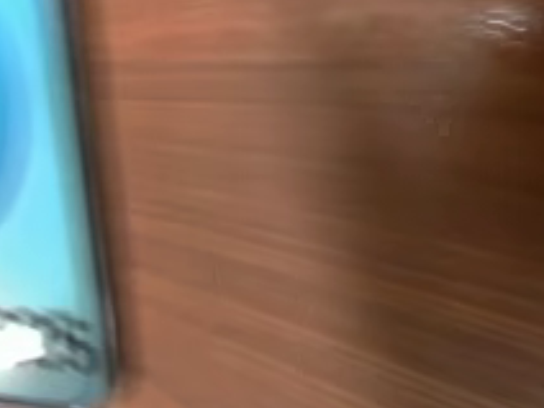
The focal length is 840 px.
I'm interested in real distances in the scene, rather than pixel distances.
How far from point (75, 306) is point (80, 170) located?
21mm

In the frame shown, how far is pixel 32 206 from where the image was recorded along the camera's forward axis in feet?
0.405

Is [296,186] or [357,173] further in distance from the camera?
[296,186]

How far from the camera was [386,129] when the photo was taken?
8.62 inches

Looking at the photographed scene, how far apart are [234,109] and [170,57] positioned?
0.161 feet

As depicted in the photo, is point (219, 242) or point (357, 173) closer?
point (357, 173)

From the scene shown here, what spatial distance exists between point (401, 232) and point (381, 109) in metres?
0.034

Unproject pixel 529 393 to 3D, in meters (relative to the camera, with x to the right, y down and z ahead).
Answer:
(0.057, 0.042, 0.178)

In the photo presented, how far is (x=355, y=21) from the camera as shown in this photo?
231 millimetres

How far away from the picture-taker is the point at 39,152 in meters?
0.120

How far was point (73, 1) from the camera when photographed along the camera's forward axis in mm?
114

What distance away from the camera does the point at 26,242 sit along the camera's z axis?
0.126 meters

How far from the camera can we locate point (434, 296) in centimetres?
20.2

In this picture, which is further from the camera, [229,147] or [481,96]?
[229,147]

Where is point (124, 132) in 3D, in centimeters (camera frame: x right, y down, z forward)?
(-5.7, -2.9, 34.1)

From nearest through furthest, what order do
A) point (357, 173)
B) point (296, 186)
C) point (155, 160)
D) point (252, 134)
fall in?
point (357, 173) < point (296, 186) < point (252, 134) < point (155, 160)

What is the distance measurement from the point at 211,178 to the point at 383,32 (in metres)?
0.089

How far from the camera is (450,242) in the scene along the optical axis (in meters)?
0.198

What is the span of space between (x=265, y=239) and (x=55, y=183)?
0.142 metres

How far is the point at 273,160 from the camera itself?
259 mm

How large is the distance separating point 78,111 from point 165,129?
198mm

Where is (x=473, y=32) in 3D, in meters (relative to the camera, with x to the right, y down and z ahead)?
(0.049, -0.042, 0.196)

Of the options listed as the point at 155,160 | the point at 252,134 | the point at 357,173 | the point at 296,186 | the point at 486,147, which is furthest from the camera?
the point at 155,160
